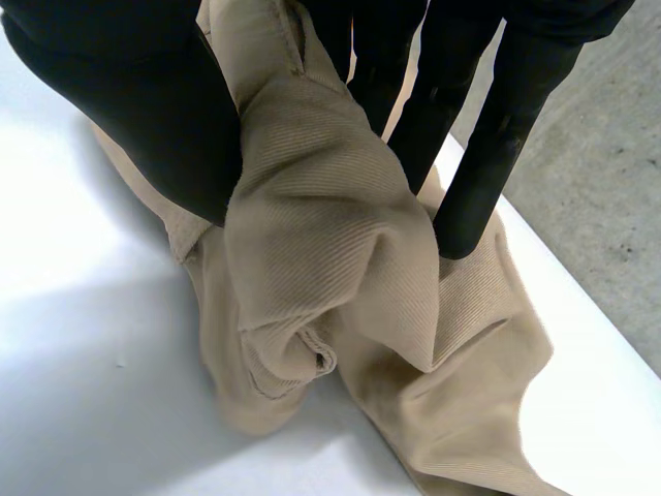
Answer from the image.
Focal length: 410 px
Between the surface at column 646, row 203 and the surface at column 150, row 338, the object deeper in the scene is the surface at column 646, row 203.
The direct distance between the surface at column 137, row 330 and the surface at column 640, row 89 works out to 647 mm.
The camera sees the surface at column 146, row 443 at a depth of 185 mm.
